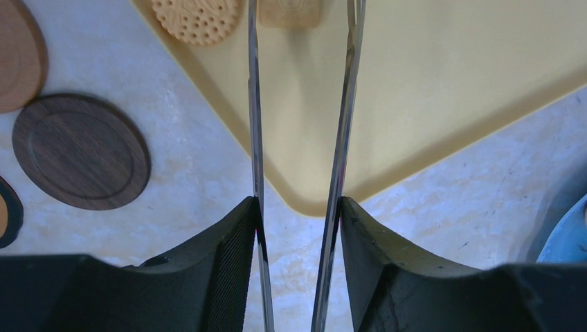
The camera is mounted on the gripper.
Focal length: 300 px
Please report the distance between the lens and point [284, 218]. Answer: around 251 millimeters
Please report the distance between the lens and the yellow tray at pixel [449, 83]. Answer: around 204 millimeters
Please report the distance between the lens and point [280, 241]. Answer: around 262 millimeters
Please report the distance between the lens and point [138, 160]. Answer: around 215 millimeters
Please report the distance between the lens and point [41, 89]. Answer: around 193 millimeters
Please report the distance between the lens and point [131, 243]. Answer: around 254 millimeters
